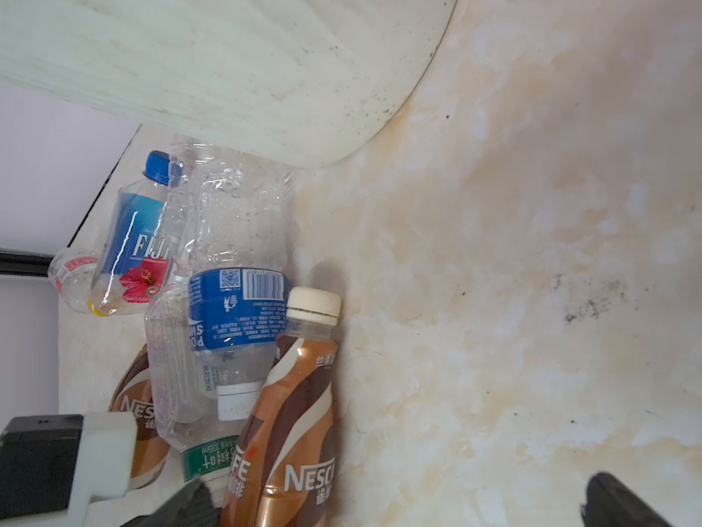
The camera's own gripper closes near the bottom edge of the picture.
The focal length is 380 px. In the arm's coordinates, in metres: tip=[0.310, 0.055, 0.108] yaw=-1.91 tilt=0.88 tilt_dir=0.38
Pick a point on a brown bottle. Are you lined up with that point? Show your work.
Brown bottle: at (282, 462)
Where the gripper would land, going straight down: (541, 433)
Error right in the image ≈ -0.124 m
Error up in the image ≈ -0.024 m
Image right, in the arm's axes = (cos(yaw), sin(yaw)) = (cos(-1.91), sin(-1.91)) = (-0.333, -0.943)
Image up, in the arm's axes = (-sin(yaw), cos(yaw)) = (0.943, -0.333)
Move = error right × image right + error up × image up = -0.124 × (-0.333, -0.943) + (-0.024) × (0.943, -0.333) = (0.019, 0.125) m
Target = tip + move = (0.310, 0.055) + (0.019, 0.125) = (0.329, 0.180) m
Distance to move = √(0.019² + 0.125²) = 0.126 m
Lined up (within 0.02 m)? 0.126 ≥ 0.02, so no
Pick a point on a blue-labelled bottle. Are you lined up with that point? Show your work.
Blue-labelled bottle: at (134, 262)
Where the gripper would land, going straight down: (541, 433)
Error right in the image ≈ -0.401 m
Error up in the image ≈ 0.113 m
Image right, in the arm's axes = (cos(yaw), sin(yaw)) = (cos(-1.91), sin(-1.91)) = (-0.333, -0.943)
Image up, in the arm's axes = (-sin(yaw), cos(yaw)) = (0.943, -0.333)
Move = error right × image right + error up × image up = -0.401 × (-0.333, -0.943) + 0.113 × (0.943, -0.333) = (0.240, 0.341) m
Target = tip + move = (0.310, 0.055) + (0.240, 0.341) = (0.550, 0.396) m
Distance to move = √(0.240² + 0.341²) = 0.417 m
Lined up (within 0.02 m)? 0.417 ≥ 0.02, so no
